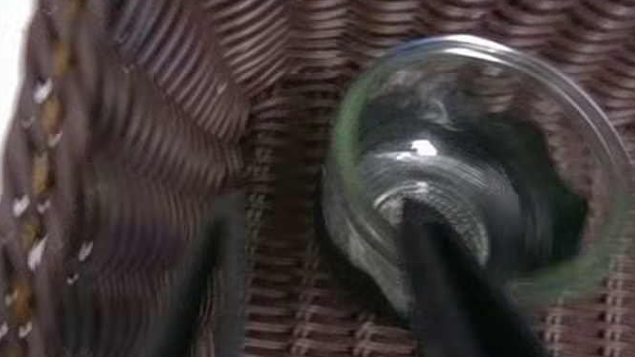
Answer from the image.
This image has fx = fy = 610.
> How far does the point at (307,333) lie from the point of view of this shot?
20.5 cm
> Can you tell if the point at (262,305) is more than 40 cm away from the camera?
no
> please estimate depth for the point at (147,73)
13.9 cm
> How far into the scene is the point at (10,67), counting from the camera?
22.6 cm
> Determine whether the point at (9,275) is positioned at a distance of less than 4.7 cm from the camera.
no
